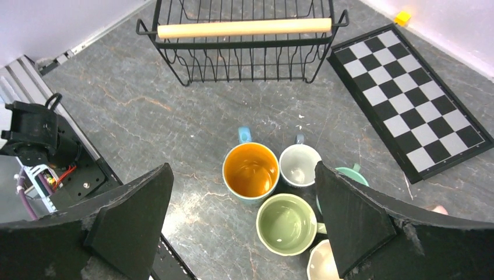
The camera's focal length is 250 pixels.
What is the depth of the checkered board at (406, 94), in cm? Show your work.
True size ~ 31.0 cm
Edge pixels: (366, 34), (454, 164)
Size in the image = sqrt((454 - 366)**2 + (164 - 34)**2) = 157 px
Depth = focal length * true size / size in the image = 250 * 31.0 / 157 = 49.4 cm
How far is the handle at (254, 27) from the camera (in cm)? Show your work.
True size ~ 24.6 cm
Edge pixels: (157, 31), (331, 24)
Size in the image = sqrt((331 - 157)**2 + (31 - 24)**2) = 174 px
Depth = focal length * true size / size in the image = 250 * 24.6 / 174 = 35.3 cm
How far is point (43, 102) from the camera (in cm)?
55.7
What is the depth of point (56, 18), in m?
0.608
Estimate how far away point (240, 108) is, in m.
0.535
